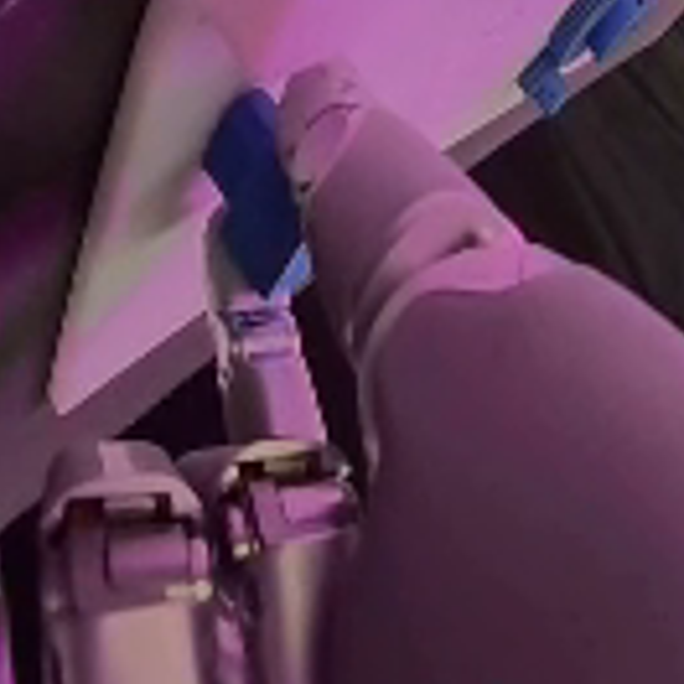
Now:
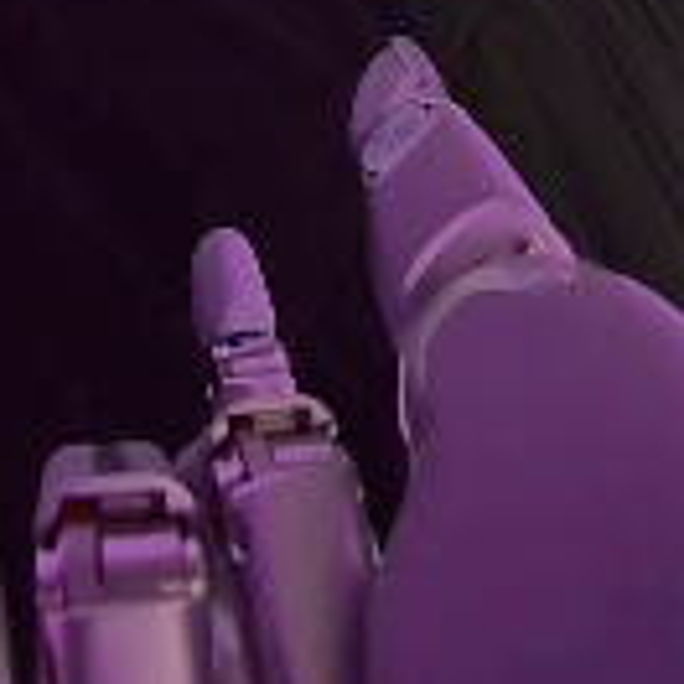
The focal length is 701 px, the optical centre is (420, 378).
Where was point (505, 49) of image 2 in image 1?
out of view
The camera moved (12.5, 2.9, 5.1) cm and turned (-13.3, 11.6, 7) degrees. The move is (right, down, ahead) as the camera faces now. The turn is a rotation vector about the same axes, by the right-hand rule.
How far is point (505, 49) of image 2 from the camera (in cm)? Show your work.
Match in image 1: out of view, so can't triangulate
Depth ≈ 122.4 cm
